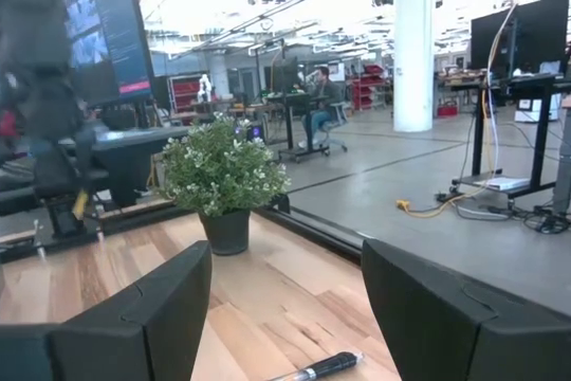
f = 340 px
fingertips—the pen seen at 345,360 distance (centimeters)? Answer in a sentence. The Euclidean distance from the gripper fingertips to the pen seen at 345,360 is 26 cm.
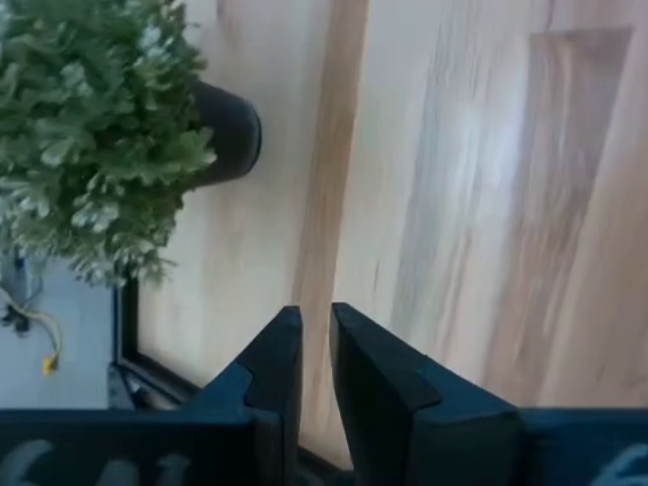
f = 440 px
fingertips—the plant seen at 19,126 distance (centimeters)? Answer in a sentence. The Euclidean distance from the gripper fingertips to the plant seen at 19,126 is 15 cm.
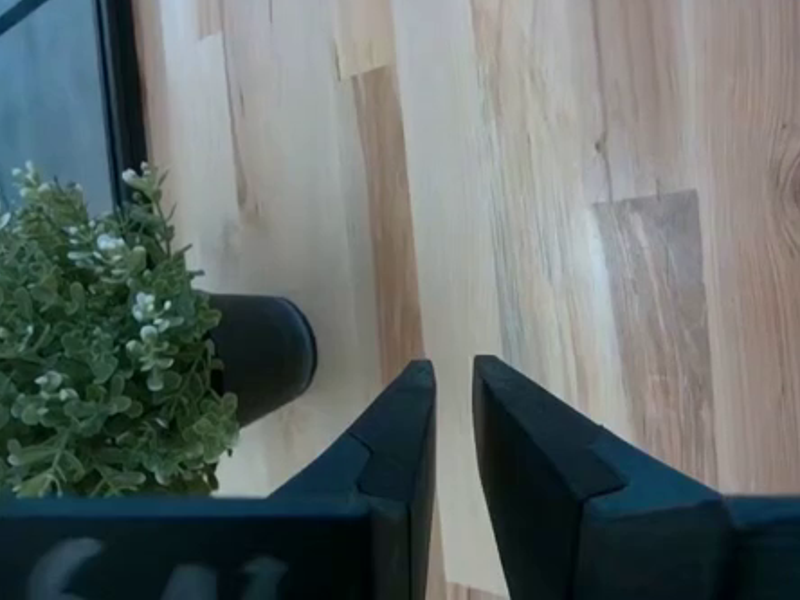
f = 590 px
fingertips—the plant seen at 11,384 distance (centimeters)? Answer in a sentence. The Euclidean distance from the gripper fingertips to the plant seen at 11,384 is 16 cm.
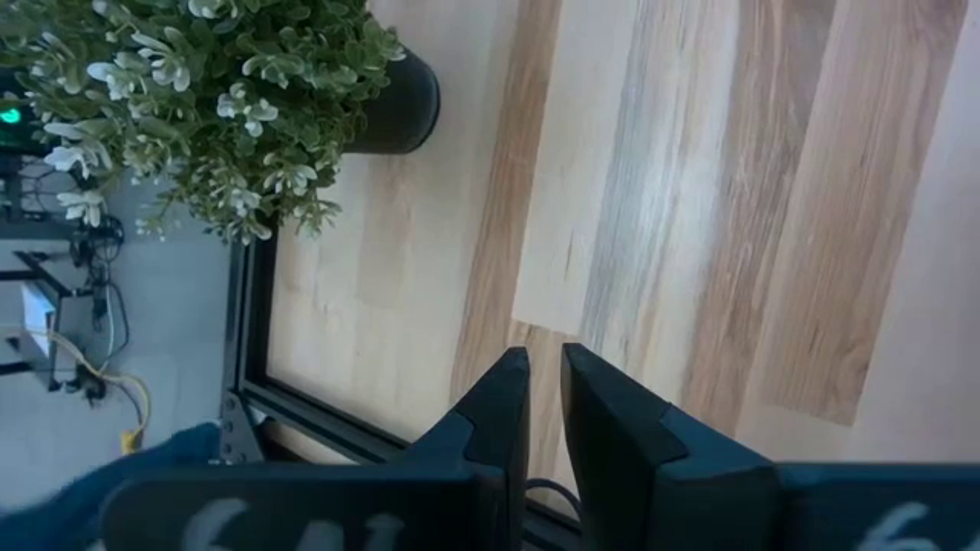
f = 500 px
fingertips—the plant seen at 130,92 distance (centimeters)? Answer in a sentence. The Euclidean distance from the gripper fingertips to the plant seen at 130,92 is 15 cm.
